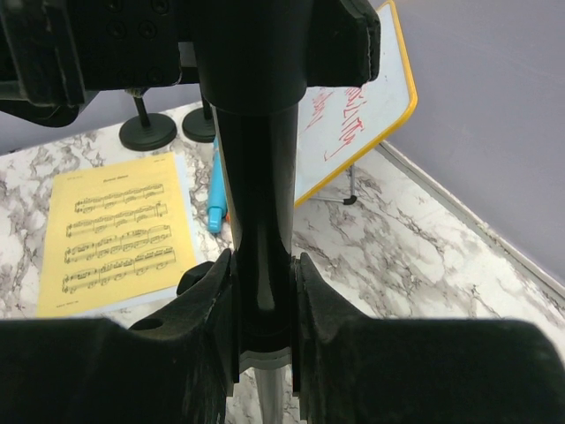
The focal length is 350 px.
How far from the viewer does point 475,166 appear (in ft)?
1.775

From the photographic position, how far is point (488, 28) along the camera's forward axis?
441mm

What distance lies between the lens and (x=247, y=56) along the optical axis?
0.222 feet

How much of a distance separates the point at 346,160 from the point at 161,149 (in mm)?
424

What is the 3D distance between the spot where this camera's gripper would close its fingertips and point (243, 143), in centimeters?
7.8

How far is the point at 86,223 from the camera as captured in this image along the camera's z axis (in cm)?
54.3

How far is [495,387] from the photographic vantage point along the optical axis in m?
0.030

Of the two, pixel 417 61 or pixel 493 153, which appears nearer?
pixel 493 153

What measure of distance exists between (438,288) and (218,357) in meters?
0.457

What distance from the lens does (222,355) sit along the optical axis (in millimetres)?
93

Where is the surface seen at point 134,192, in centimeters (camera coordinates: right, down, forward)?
(-25.8, -3.8, 59.1)

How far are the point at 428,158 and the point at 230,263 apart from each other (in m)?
0.580

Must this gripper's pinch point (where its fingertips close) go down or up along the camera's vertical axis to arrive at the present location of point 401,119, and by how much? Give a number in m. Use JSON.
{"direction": "up", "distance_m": 0.112}

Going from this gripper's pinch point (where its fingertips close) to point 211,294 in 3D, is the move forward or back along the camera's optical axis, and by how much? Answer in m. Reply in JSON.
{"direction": "back", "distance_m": 0.054}

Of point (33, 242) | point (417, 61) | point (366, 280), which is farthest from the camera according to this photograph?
point (417, 61)

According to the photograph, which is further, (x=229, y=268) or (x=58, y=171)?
(x=58, y=171)

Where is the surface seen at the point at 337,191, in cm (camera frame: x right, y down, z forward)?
(9.0, -4.0, 59.8)

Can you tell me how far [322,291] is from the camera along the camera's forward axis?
97 mm

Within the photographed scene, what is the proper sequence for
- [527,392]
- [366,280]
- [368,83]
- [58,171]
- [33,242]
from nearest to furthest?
[527,392], [368,83], [366,280], [33,242], [58,171]

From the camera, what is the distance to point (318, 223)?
549mm

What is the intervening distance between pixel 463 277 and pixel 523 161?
17.9cm

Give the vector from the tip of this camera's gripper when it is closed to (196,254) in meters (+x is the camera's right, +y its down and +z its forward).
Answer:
(-0.124, 0.040, 0.359)

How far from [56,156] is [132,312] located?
0.393 metres

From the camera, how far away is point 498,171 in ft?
1.671

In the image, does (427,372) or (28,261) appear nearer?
(427,372)

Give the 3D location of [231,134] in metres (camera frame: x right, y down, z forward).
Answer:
(-0.012, -0.018, 0.079)

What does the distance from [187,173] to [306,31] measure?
1.903 feet
